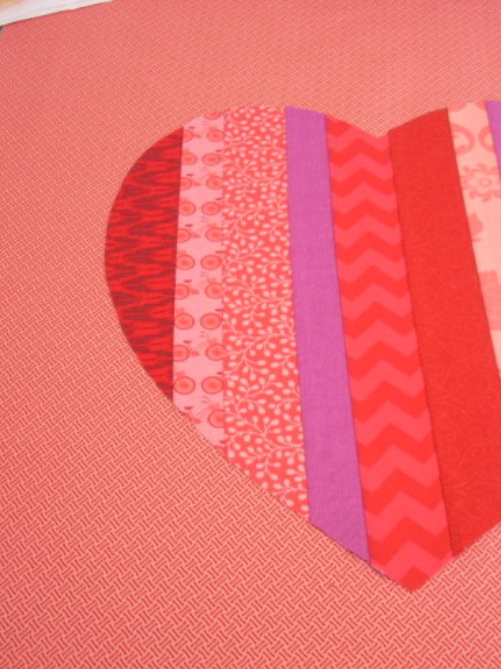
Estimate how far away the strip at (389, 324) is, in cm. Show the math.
Endpoints: (345, 122), (416, 589)
Actual size ~ 25.5 cm
Apparent size = sqrt((416 - 345)**2 + (589 - 122)**2) = 472 px
Focal length ~ 1020 px
Distance from the camera = focal length * actual size / apparent size = 1020 * 25.5 / 472 = 55.1 cm
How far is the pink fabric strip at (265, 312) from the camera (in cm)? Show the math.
Endpoints: (245, 109), (268, 491)
Actual size ~ 21.2 cm
Apparent size = sqrt((268 - 245)**2 + (491 - 109)**2) = 383 px
Distance from the camera = focal length * actual size / apparent size = 1020 * 21.2 / 383 = 56.5 cm
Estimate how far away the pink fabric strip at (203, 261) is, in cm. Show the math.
Endpoints: (199, 117), (201, 432)
Actual size ~ 17.8 cm
Apparent size = sqrt((201 - 199)**2 + (432 - 117)**2) = 315 px
Distance from the camera = focal length * actual size / apparent size = 1020 * 17.8 / 315 = 57.6 cm
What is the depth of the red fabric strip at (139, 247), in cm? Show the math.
Endpoints: (177, 129), (167, 397)
Actual size ~ 15.3 cm
Apparent size = sqrt((177 - 167)**2 + (397 - 129)**2) = 268 px
Distance from the camera = focal length * actual size / apparent size = 1020 * 15.3 / 268 = 58.2 cm
